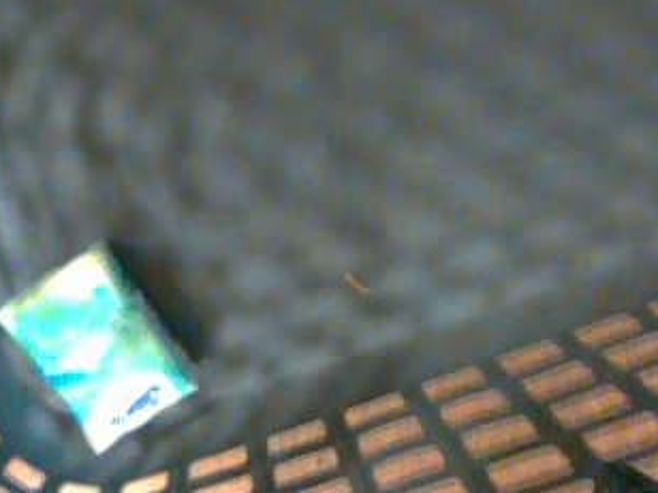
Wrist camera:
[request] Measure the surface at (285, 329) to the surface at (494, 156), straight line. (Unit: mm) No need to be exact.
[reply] They're about 123 mm apart.
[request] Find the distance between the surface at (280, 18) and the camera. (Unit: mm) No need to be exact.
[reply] Approximately 301 mm.
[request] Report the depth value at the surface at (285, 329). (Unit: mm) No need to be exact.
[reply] Roughly 319 mm.
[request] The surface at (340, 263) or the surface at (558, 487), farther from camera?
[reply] Farther: the surface at (340, 263)
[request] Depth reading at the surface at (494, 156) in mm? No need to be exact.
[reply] 324 mm or so.
